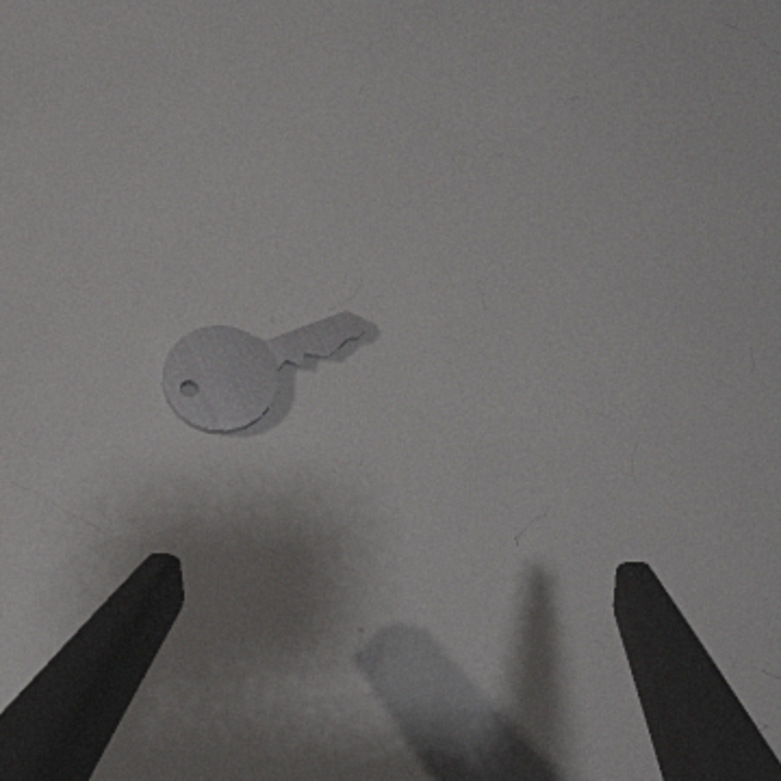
The fingertips lie closer to one of the spot at pixel column 699, row 207 and the key near column 244, row 369: the key near column 244, row 369.
The left/right displacement of the spot at pixel column 619, row 506 relative to the tool tip is 1.9 inches right.
The z-distance from the camera to the spot at pixel column 619, row 506 is 8.4 inches.
